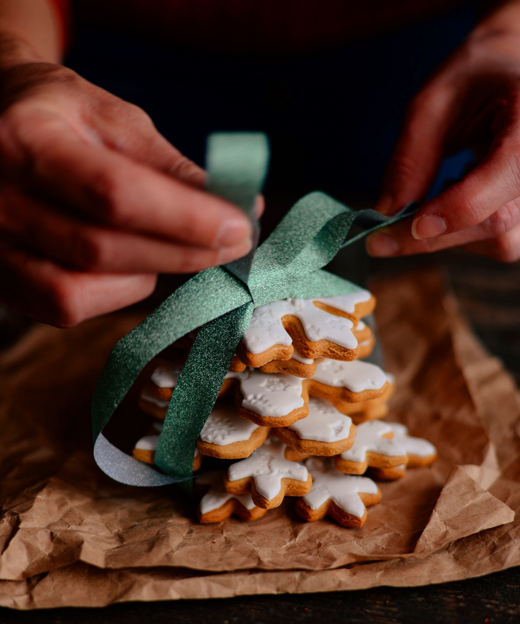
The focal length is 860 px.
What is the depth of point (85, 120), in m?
0.32
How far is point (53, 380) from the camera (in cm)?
48.6
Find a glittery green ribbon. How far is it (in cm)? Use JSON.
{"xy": [224, 308], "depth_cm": 35.1}
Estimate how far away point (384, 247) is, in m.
0.41
